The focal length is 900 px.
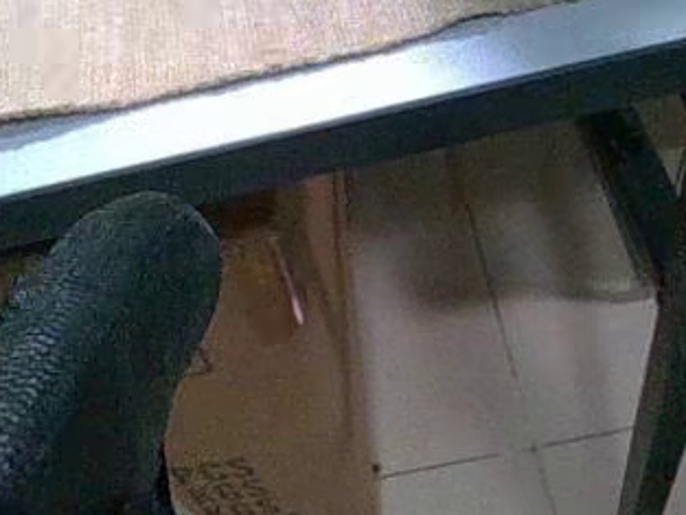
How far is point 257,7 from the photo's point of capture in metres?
0.191

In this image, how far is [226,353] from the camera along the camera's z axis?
498 mm

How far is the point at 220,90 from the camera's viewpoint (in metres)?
0.182

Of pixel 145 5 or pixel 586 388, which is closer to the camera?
pixel 145 5

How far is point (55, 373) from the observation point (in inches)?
2.63

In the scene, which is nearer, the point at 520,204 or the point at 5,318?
the point at 5,318

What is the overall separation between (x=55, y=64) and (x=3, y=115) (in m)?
0.016

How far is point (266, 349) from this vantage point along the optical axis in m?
0.505

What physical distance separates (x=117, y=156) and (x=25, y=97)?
0.028 m

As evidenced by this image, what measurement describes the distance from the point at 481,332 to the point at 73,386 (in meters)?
0.822

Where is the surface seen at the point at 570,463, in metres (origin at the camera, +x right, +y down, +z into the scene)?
(0.203, 0.182, 0.808)

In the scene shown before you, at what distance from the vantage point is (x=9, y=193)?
0.178 meters

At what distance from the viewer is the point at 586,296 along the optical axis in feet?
2.839

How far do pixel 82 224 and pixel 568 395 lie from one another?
788mm

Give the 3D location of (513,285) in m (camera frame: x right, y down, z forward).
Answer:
(0.169, 0.027, 0.886)

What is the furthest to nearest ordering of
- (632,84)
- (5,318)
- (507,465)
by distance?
(507,465)
(632,84)
(5,318)

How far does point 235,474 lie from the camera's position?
66.4cm

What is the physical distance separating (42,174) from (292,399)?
0.402 m

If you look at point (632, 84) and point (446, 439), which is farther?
point (446, 439)

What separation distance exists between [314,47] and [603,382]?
0.711 meters

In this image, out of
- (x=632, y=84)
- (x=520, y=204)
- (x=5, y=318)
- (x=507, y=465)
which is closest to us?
(x=5, y=318)

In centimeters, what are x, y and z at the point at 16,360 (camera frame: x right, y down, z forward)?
(-2.4, 0.8, 6.8)

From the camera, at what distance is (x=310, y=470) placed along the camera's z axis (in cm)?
68.1
